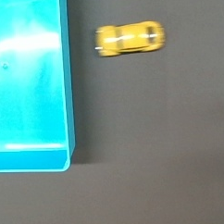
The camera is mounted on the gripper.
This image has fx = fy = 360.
1. The car at (129, 37) — how wide is it in reality?
4.4 centimeters
2. If you measured the car at (129, 37) with a tape, what would you get along its longest side?
11.0 centimeters
